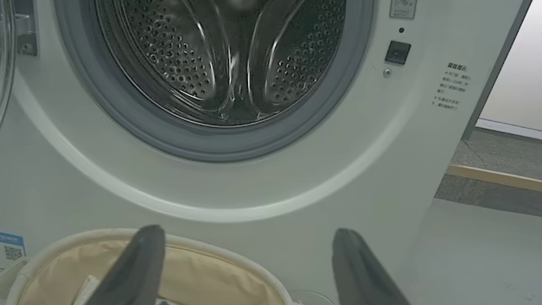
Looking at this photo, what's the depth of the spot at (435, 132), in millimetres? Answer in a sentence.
The camera sees the spot at (435, 132) at a depth of 474 millimetres.
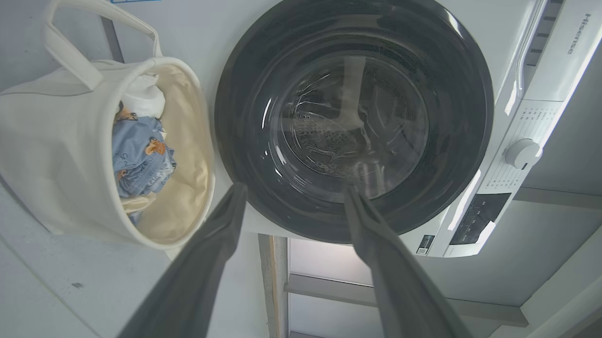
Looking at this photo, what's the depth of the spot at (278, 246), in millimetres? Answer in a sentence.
The camera sees the spot at (278, 246) at a depth of 1802 millimetres.
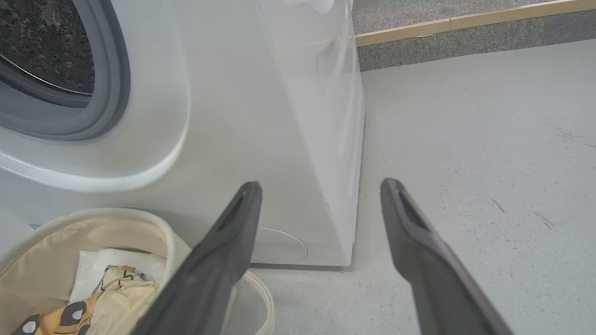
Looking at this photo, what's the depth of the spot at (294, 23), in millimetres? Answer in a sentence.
The camera sees the spot at (294, 23) at a depth of 260 millimetres.
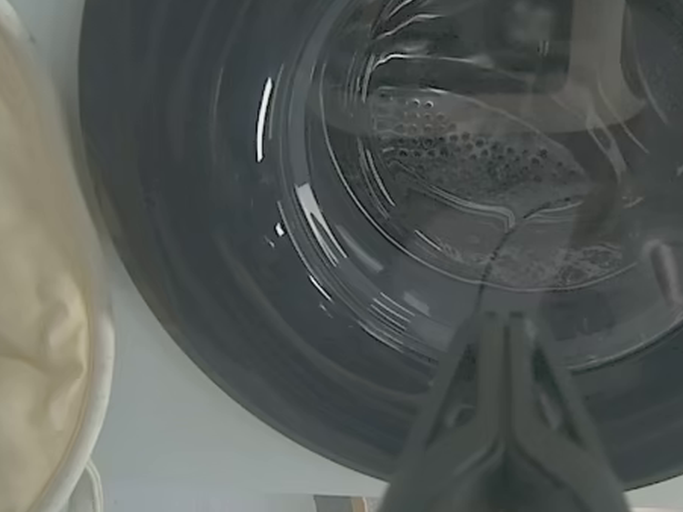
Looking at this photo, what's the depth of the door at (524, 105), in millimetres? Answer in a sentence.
The camera sees the door at (524, 105) at a depth of 470 millimetres.
